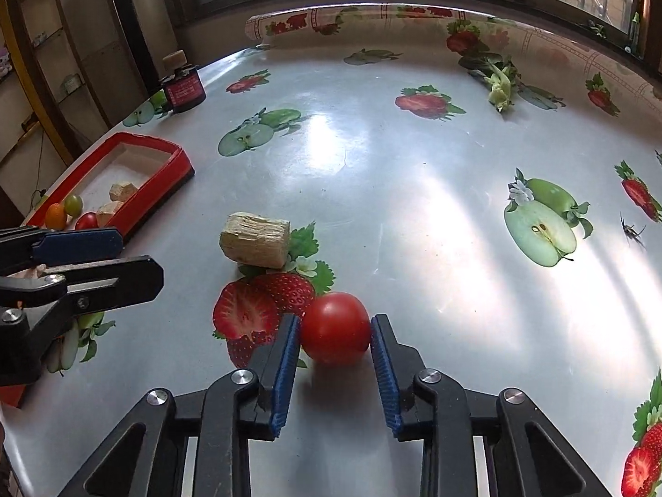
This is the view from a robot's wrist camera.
Find the true width of the large beige chunk at (251,239). A rough figure will do. Spell it out.

Three centimetres.

Please estimate how far the red tomato at (334,330) lies from the large beige chunk at (251,239). A rough figure will do. Spell it out.

Seven centimetres.

